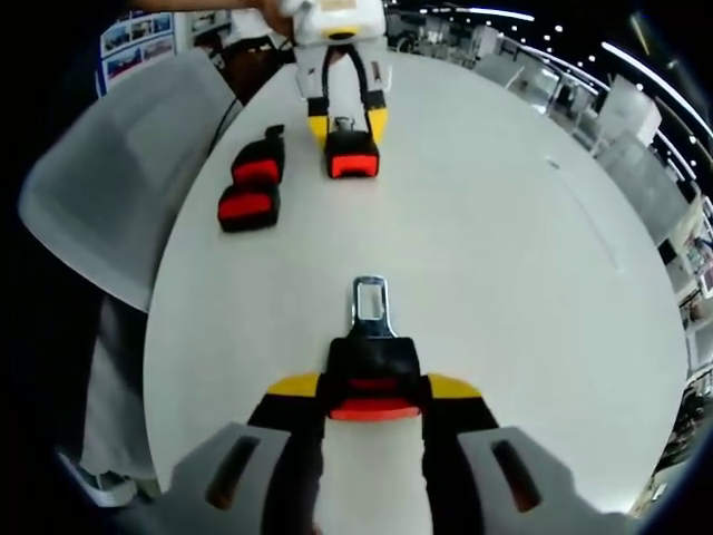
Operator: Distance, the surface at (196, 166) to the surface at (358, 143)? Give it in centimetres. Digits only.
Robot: 24.4
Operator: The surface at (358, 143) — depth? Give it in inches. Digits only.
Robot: 8.3
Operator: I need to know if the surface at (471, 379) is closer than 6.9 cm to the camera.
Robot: no
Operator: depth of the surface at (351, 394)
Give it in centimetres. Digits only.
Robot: 10.5
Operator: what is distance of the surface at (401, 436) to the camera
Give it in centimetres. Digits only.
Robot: 11.6
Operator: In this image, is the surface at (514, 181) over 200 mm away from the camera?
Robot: yes
